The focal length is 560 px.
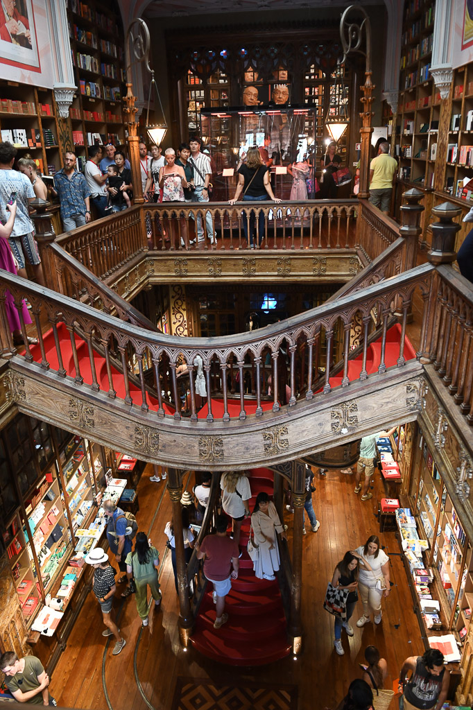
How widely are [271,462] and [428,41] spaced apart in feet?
28.0

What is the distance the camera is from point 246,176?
27.1 feet

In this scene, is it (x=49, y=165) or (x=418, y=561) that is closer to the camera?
(x=418, y=561)

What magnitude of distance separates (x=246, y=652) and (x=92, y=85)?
9.45 meters

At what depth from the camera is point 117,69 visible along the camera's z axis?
1144 cm

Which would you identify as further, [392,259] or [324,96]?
[324,96]

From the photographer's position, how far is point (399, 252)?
4.70 m

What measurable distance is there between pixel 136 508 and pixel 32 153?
5318 millimetres

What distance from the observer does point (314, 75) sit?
12.4m

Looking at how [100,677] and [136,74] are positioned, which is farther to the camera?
[136,74]

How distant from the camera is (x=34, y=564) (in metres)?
5.87

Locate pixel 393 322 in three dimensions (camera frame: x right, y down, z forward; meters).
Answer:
(1.32, -0.27, 4.70)

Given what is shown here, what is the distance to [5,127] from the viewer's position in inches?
305

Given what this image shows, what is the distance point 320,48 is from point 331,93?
93cm

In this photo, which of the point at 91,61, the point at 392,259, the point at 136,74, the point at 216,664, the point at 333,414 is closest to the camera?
the point at 333,414

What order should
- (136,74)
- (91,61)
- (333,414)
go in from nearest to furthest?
(333,414)
(91,61)
(136,74)

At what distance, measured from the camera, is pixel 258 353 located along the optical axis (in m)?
4.03

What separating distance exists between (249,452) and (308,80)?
419 inches

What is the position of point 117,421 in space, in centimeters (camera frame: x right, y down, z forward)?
(-93, 52, 436)

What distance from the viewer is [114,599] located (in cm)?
662

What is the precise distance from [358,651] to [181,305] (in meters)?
7.73

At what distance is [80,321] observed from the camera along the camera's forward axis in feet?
13.4

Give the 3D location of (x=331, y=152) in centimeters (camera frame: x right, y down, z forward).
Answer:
(189, -404, 1118)
